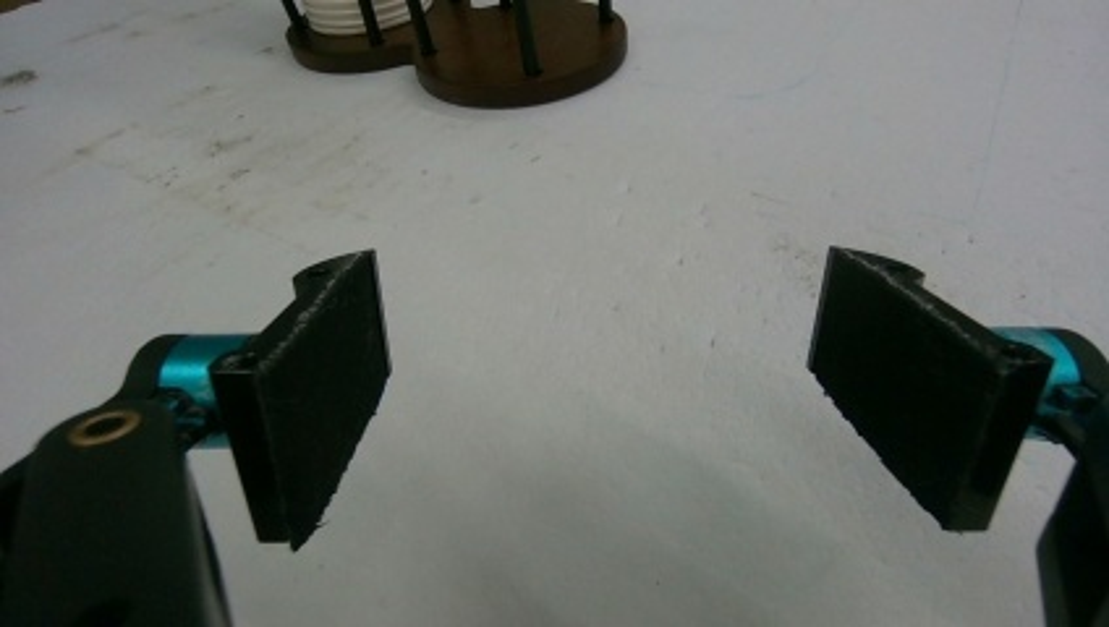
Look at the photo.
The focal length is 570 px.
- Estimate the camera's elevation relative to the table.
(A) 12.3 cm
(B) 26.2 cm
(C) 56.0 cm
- (A) 12.3 cm
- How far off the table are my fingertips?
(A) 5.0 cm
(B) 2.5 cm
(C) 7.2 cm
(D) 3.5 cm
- (D) 3.5 cm
